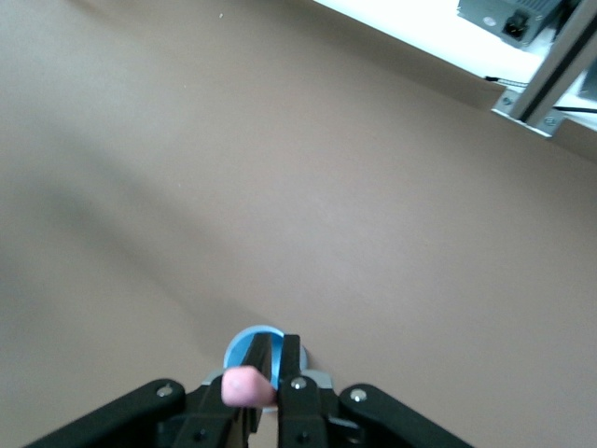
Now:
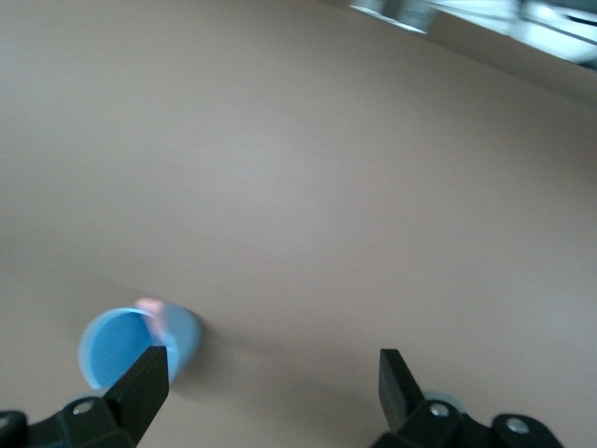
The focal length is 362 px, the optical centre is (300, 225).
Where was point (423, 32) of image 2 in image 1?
[548, 135]
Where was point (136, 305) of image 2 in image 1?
[253, 325]
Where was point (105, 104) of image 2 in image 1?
[263, 155]
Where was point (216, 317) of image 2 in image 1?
[321, 352]
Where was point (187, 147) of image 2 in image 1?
[322, 199]
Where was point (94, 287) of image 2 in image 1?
[222, 301]
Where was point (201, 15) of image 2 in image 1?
[353, 98]
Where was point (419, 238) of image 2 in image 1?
[525, 321]
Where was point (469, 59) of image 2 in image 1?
[594, 165]
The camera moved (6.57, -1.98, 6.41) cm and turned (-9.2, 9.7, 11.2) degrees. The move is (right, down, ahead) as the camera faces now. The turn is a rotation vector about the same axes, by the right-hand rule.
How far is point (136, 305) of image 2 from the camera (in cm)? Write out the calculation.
Match in image 1: (253, 325)
Lens distortion: small
Corrected for the turn = (253, 325) rotated by (9.2, -9.7, -11.2) degrees = (207, 280)
Disparity in x = 207 - 136 = 71 px
Pixels from centre = 207 - 300 = -93 px
Depth = (focal length · move right - pixels from centre · move ahead) / disparity = (362 · 6.57 - (-93) · 6.41) / 71 = (2378.34 - (-596.13)) / 71 = 2974.47 / 71 = 41.9 cm
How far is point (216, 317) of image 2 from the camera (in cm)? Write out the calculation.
Match in image 1: (321, 352)
Lens distortion: small
Corrected for the turn = (321, 352) rotated by (9.2, -9.7, -11.2) degrees = (278, 290)
Disparity in x = 278 - 216 = 62 px
Pixels from centre = 278 - 300 = -22 px
Depth = (focal length · move right - pixels from centre · move ahead) / disparity = (362 · 6.57 - (-22) · 6.41) / 62 = (2378.34 - (-141.02)) / 62 = 2519.36 / 62 = 40.6 cm
